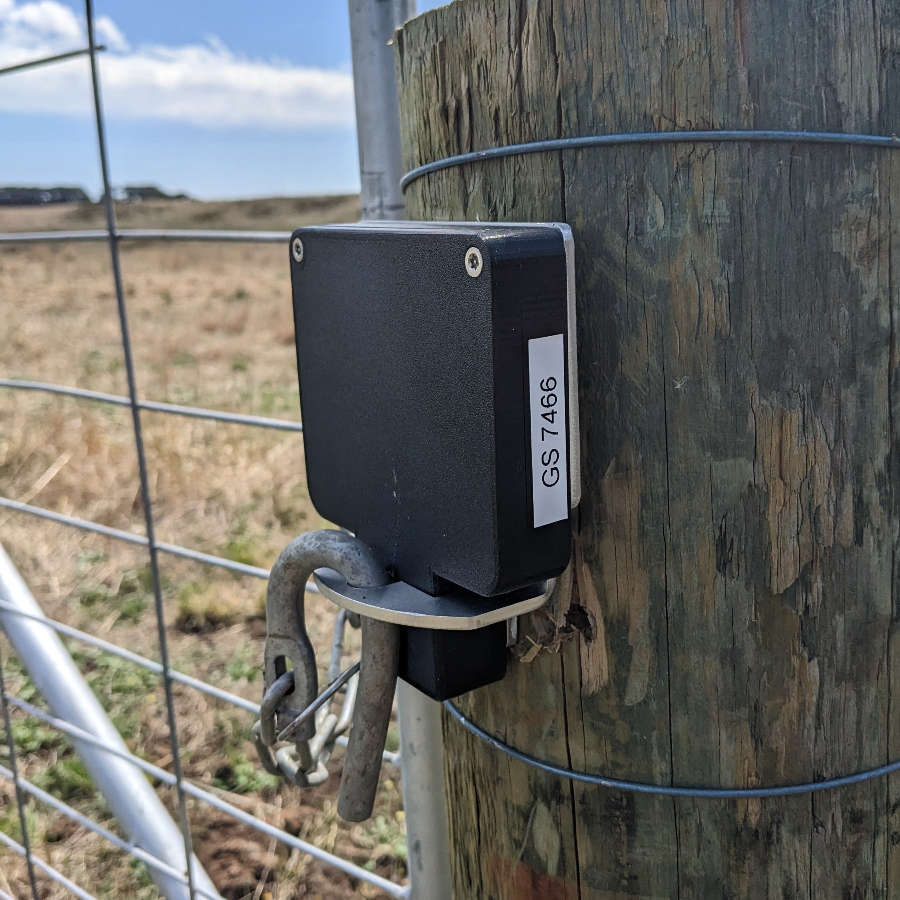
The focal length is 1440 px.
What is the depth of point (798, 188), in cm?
40.9
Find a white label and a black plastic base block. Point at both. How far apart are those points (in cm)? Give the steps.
White label: at (548, 428), depth ≈ 41.2 cm
Black plastic base block: at (453, 659), depth ≈ 45.0 cm
Difference in the image plane ≈ 7.6 cm
Depth difference = 45.0 - 41.2 = 3.8 cm
Total distance = sqrt(difference in the image plane^2 + depth difference^2) = sqrt(7.6^2 + 3.8^2) = 8.5 cm
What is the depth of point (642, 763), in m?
0.45
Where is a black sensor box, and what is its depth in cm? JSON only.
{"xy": [442, 395], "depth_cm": 42.1}
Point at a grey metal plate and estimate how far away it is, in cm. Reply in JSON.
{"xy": [431, 607], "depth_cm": 43.9}
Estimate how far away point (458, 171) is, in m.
0.46
